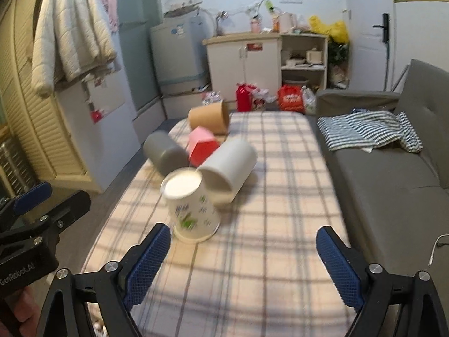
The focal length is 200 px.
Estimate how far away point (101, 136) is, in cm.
111.0
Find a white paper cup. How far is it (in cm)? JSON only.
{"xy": [195, 218], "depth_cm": 23.7}
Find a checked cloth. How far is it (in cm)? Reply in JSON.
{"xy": [250, 295], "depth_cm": 19.3}
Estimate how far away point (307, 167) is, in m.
0.36
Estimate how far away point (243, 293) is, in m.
0.20
